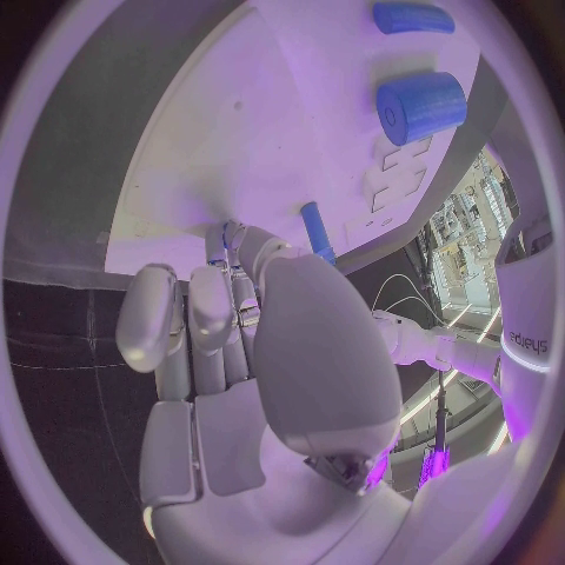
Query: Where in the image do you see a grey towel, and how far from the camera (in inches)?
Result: No grey towel in this image
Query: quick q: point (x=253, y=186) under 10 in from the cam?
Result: Yes
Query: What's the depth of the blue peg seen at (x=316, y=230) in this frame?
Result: Around 5.3 in
